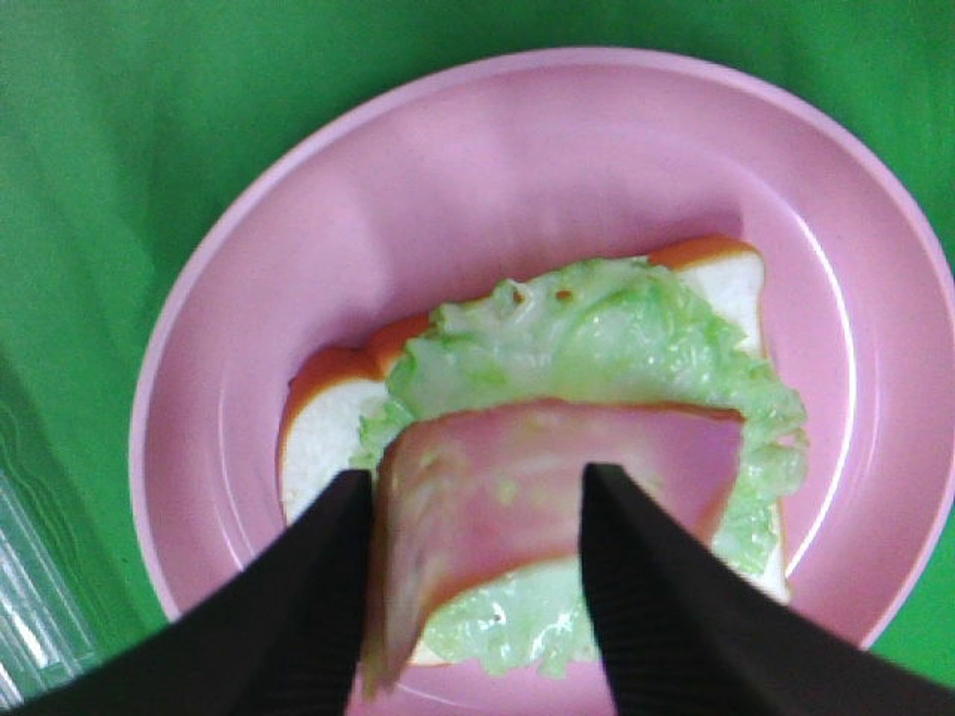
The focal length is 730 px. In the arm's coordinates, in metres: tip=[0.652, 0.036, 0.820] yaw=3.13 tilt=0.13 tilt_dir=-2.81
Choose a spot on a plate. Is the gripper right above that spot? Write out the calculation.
Plate: at (528, 163)
Going straight down, the gripper lands at: (440, 382)
Gap right in the picture ≈ 0.022 m
Gap up in the picture ≈ 0.050 m
Picture right, in the arm's axes = (cos(yaw), sin(yaw)) = (cos(3.13), sin(3.13)) = (-1.000, 0.012)
Picture up, in the arm's axes = (-sin(yaw), cos(yaw)) = (-0.012, -1.000)
Move = gap right × picture right + gap up × picture up = 0.022 × (-1.000, 0.012) + 0.050 × (-0.012, -1.000) = (-0.023, -0.050) m
Target = tip + move = (0.652, 0.036) + (-0.023, -0.050) = (0.629, -0.014) m
Length of the move = √((-0.023)² + (-0.050)²) = 0.055 m
Lined up (within 0.02 m)? 0.055 ≥ 0.02, so no
